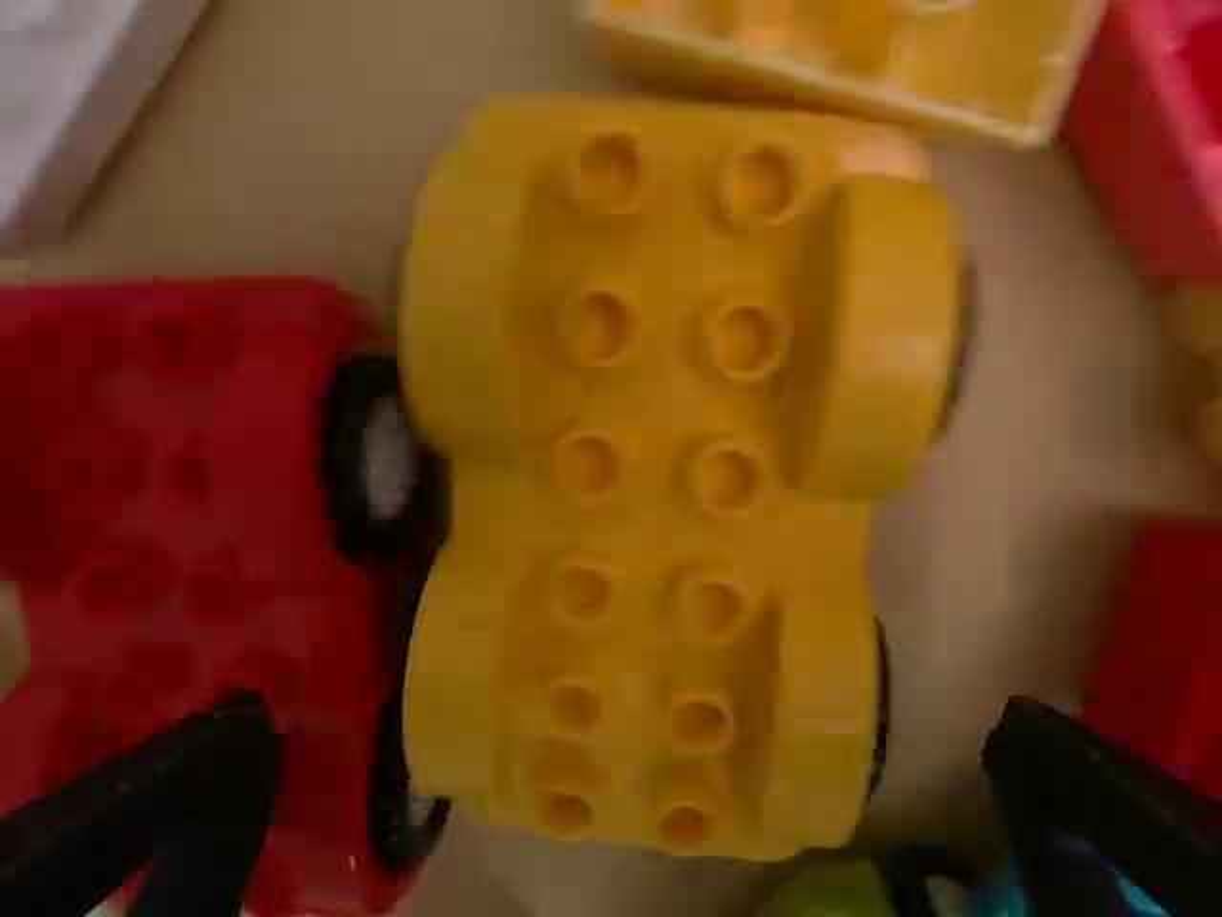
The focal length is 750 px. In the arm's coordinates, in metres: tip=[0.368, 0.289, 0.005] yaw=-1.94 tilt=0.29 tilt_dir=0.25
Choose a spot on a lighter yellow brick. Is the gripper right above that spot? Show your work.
Lighter yellow brick: at (839, 54)
Spot straight below the gripper: (631, 736)
Error right in the image ≈ 0.022 m
Error up in the image ≈ 0.078 m
Image right, in the arm's axes = (cos(yaw), sin(yaw)) = (cos(-1.94), sin(-1.94)) = (-0.361, -0.933)
Image up, in the arm's axes = (-sin(yaw), cos(yaw)) = (0.933, -0.361)
Move = error right × image right + error up × image up = 0.022 × (-0.361, -0.933) + 0.078 × (0.933, -0.361) = (0.065, -0.049) m
New position = tip + move = (0.368, 0.289) + (0.065, -0.049) = (0.433, 0.240) m
Length of the move = √(0.065² + (-0.049)²) = 0.081 m
Lined up (within 0.02 m)? 0.081 ≥ 0.02, so no
